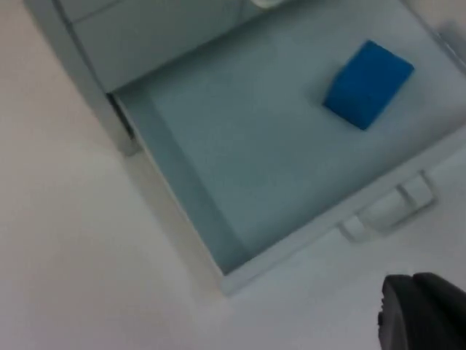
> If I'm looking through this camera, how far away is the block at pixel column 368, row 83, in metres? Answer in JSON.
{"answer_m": 0.386}
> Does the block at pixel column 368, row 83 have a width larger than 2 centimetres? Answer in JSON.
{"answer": true}
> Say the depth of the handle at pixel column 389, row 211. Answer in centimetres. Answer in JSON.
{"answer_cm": 39.1}
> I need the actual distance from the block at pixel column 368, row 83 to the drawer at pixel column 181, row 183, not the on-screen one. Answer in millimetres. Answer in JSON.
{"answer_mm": 185}
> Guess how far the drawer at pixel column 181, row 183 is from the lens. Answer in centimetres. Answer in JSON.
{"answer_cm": 40.3}
